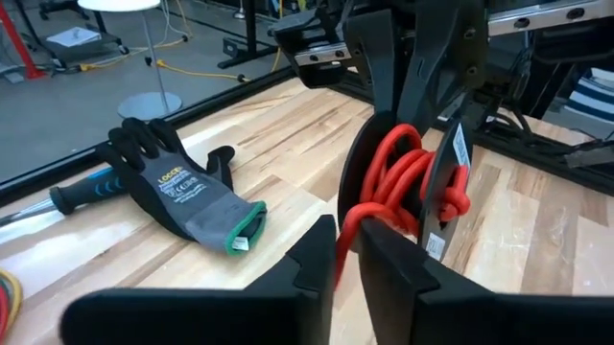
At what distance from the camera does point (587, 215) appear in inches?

It's about 15.8 inches away.

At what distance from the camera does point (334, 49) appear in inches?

It's about 8.0 inches away.

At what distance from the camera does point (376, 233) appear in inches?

It's about 3.4 inches away.

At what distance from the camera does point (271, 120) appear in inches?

It's about 20.8 inches away.

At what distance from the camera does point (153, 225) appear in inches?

It's about 13.4 inches away.

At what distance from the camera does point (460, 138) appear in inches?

It's about 4.6 inches away.

